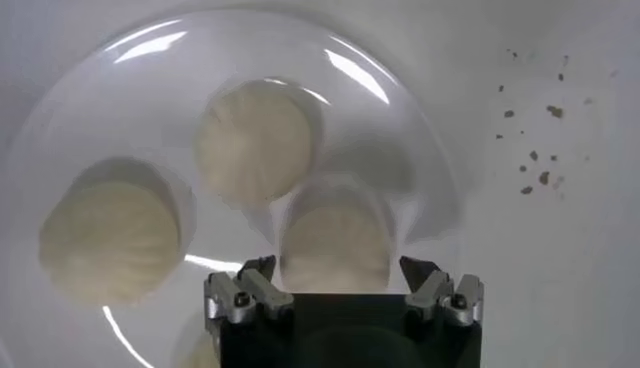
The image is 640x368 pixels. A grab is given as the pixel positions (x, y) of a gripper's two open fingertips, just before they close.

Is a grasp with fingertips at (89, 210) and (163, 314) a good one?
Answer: No

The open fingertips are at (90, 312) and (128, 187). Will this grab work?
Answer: Yes

